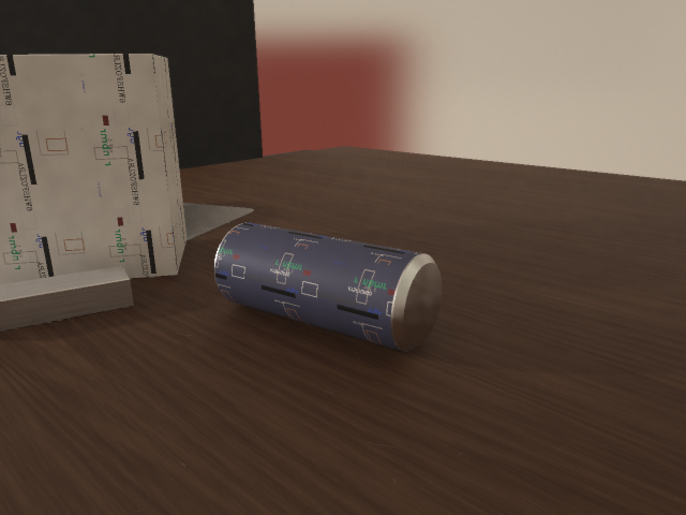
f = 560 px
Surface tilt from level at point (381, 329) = 73°
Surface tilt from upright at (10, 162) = 0°
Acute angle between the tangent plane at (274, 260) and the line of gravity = 37°
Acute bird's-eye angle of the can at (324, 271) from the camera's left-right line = 34°
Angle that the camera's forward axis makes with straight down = 72°
